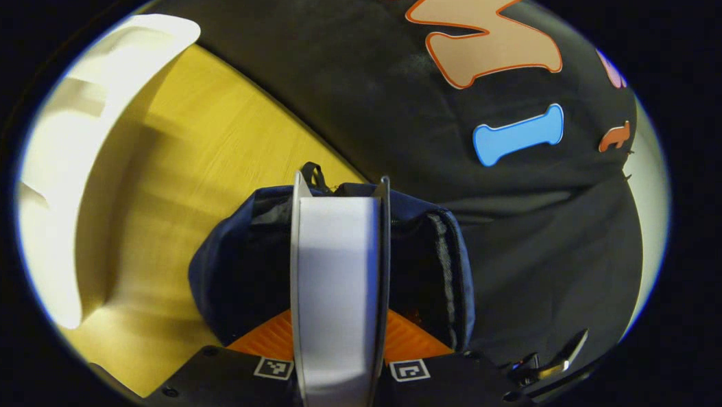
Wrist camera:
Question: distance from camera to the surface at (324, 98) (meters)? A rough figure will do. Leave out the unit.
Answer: 0.38

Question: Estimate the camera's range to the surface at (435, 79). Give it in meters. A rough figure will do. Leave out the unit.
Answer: 0.31

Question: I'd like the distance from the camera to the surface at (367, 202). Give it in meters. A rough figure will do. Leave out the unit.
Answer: 0.09

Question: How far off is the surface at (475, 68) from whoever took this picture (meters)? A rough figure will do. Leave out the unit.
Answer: 0.27

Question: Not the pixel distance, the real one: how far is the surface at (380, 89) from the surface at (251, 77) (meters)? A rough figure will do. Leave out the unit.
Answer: 0.26

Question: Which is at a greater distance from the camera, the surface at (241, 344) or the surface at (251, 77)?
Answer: surface at (251, 77)

